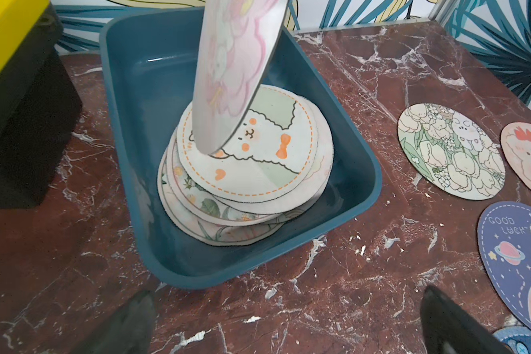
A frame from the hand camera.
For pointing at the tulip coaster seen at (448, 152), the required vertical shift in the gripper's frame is down.
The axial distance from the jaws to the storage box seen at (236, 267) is 0.09 m.
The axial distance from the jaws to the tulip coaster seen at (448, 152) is 0.32 m.
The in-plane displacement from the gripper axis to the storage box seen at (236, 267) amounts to 0.04 m left and 0.09 m down.
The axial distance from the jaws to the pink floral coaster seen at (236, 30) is 0.13 m.
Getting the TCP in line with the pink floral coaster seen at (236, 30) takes 0.03 m left and 0.07 m up.
